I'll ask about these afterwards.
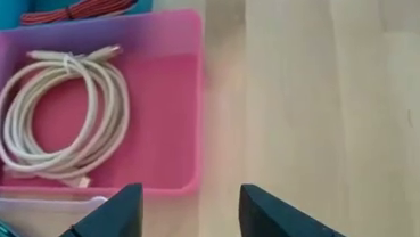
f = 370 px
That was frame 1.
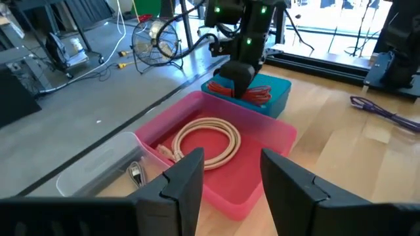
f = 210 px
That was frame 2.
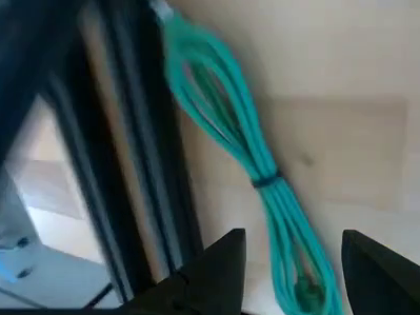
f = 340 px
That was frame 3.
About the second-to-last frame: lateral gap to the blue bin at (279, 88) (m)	0.148 right
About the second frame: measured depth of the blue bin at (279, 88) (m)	0.504
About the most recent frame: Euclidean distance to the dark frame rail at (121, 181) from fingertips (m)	0.135
